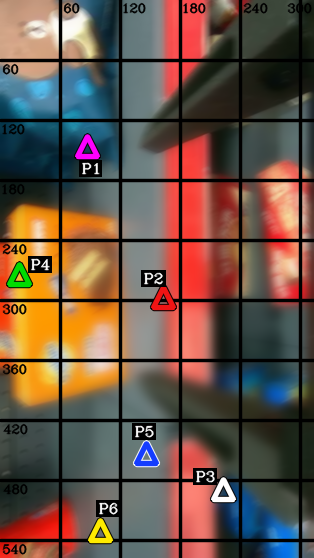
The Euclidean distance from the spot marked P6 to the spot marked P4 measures 335mm.
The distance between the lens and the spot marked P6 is 351mm.
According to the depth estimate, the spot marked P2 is 262mm from the camera.
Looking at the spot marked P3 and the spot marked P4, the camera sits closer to the spot marked P4.
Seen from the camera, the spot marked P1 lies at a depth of 304mm.
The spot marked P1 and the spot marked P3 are 638mm apart.
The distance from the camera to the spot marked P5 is 279mm.
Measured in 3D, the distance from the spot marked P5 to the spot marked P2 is 157mm.
